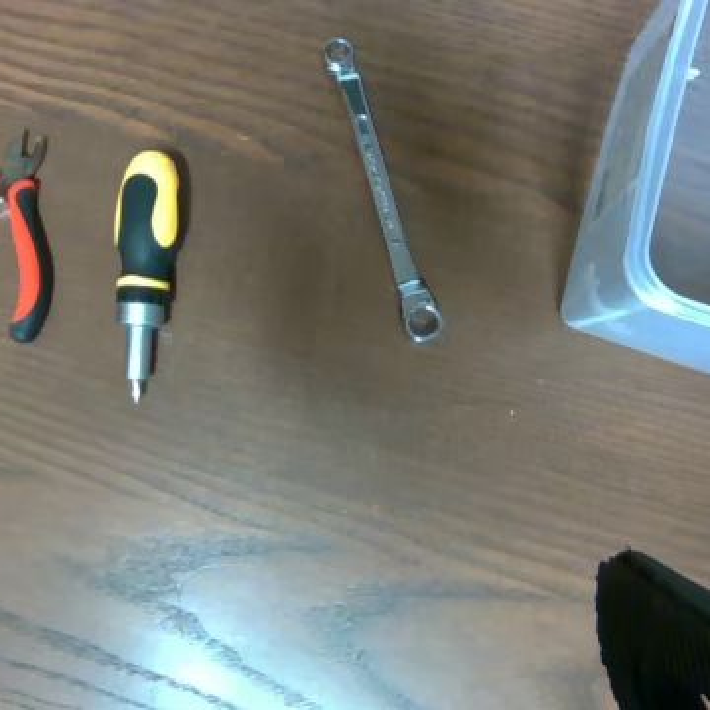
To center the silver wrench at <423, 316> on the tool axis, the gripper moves 66 mm right and 49 mm down.
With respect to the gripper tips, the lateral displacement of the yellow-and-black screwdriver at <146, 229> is 66 mm left.
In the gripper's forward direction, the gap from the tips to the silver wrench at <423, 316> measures 222 mm.
